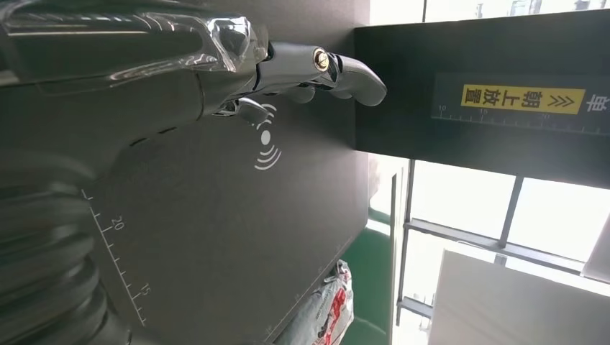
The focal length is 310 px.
Operator: Looking at this photo, what's the depth of the surface at [375, 61]?
Robot: 29.7 centimeters
